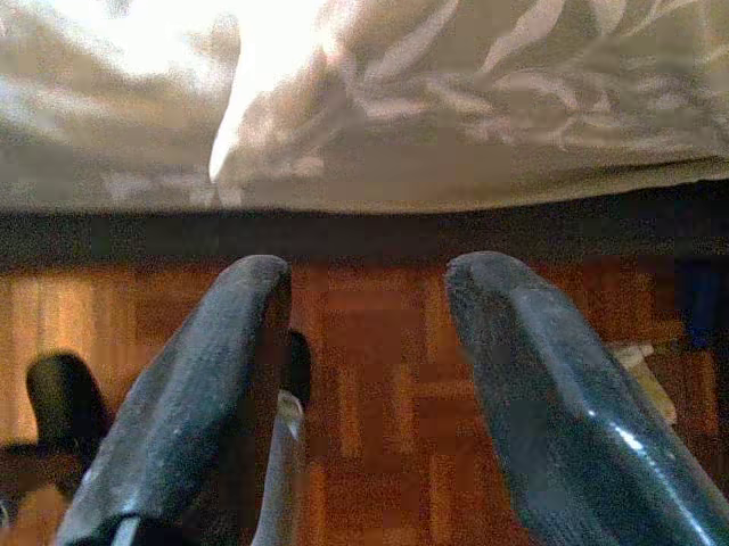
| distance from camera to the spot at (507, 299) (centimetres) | 7.3 |
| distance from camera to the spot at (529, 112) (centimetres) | 22.3 |
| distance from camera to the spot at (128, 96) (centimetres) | 23.6 |
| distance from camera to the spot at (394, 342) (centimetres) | 67.8 |
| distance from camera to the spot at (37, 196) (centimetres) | 28.5 |
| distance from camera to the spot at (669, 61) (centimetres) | 18.1 |
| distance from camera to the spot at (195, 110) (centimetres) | 24.3 |
